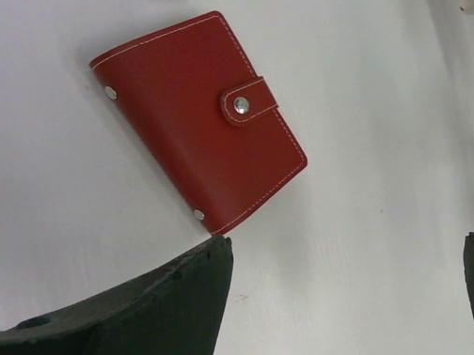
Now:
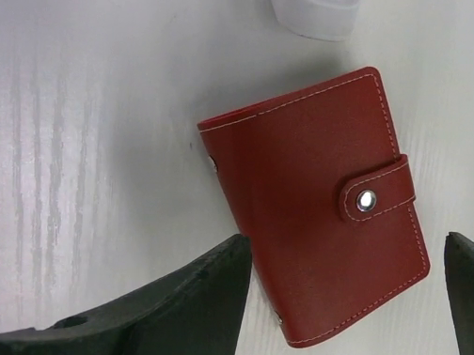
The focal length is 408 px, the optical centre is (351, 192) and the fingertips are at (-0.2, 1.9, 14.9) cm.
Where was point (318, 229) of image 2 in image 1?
[211, 132]
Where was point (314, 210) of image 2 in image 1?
[203, 117]
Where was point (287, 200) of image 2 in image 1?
[179, 110]
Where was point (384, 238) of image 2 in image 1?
[263, 136]
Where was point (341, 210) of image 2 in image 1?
[224, 114]
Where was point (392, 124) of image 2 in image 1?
[244, 52]
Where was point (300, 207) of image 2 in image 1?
[191, 115]
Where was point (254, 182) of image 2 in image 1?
[149, 99]
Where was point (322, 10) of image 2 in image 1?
out of view
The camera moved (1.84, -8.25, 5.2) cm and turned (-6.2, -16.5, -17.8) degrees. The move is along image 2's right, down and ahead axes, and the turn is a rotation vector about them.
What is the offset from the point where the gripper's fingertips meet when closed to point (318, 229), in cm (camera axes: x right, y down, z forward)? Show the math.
Same point in image 1: (211, 132)
Lens distortion: small
With the camera's turn undone = (211, 132) rotated by (6.2, 16.5, 17.8) degrees = (361, 69)
Disparity in y = 69 - 229 = -160 px
Pixels from centre = 69 - 192 = -123 px
Depth = (focal length * move down - pixels from centre * move ahead) / disparity = (408 * (-8.25) - (-123) * 5.2) / (-160) = (-3366 - (-639.6)) / (-160) = -2726.4 / (-160) = 17.0 cm
Right of the camera = (x - centre x) * depth / focal length = (318 - 351) * 17.0 / 408 = -1.4 cm
Down from the camera = (y - centre y) * depth / focal length = (229 - 192) * 17.0 / 408 = 1.5 cm
Offset = (right, down, depth) - fingertips = (-1.4, 1.5, 17.0) - (-0.2, 1.9, 14.9) = (-1.2, -0.4, 2.1) cm
Would the fingertips close on that exact spot? no
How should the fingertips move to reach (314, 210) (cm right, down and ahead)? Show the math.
Same point in image 1: (203, 117)
Lens distortion: small
With the camera's turn undone = (203, 117) rotated by (6.2, 16.5, 17.8) degrees = (358, 52)
Disparity in y = 52 - 210 = -158 px
Pixels from centre = 52 - 192 = -140 px
Depth = (focal length * move down - pixels from centre * move ahead) / disparity = (408 * (-8.25) - (-140) * 5.2) / (-158) = (-3366 - (-728)) / (-158) = -2638 / (-158) = 16.7 cm
Right of the camera = (x - centre x) * depth / focal length = (314 - 351) * 16.7 / 408 = -1.5 cm
Down from the camera = (y - centre y) * depth / focal length = (210 - 192) * 16.7 / 408 = 0.7 cm
Offset = (right, down, depth) - fingertips = (-1.5, 0.7, 16.7) - (-0.2, 1.9, 14.9) = (-1.3, -1.2, 1.8) cm
Would the fingertips close on that exact spot? no
